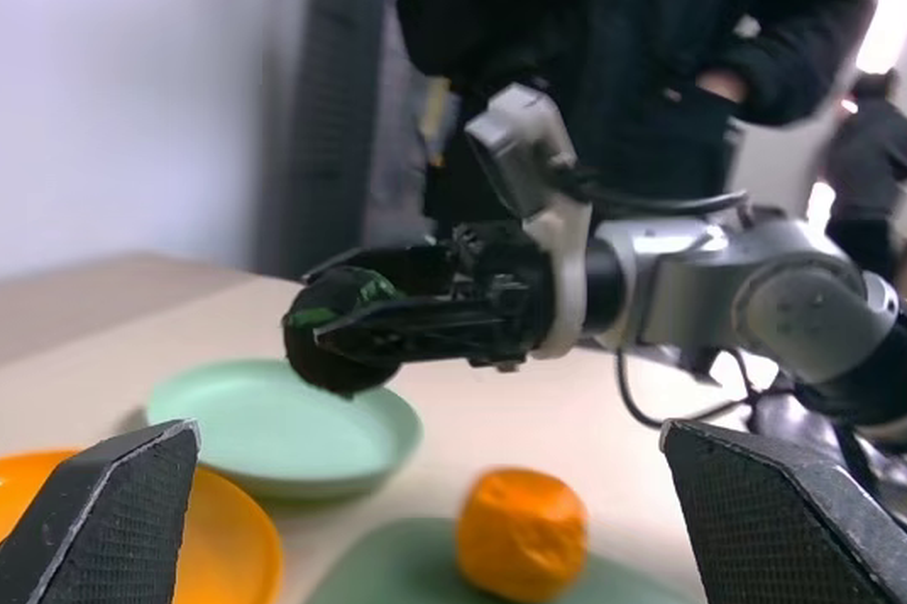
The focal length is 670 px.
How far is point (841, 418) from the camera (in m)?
0.333
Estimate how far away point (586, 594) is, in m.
0.355
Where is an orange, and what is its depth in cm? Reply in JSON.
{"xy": [523, 547], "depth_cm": 32.1}
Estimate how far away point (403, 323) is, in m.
0.275
